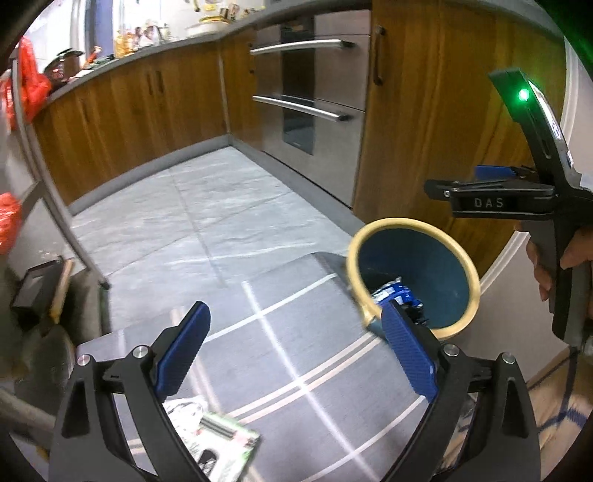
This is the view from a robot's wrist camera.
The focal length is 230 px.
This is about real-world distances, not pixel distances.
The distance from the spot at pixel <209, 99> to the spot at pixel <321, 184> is 97 centimetres.
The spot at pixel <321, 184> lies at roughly 79 centimetres from the camera.
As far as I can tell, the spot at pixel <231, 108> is 115 centimetres from the camera.
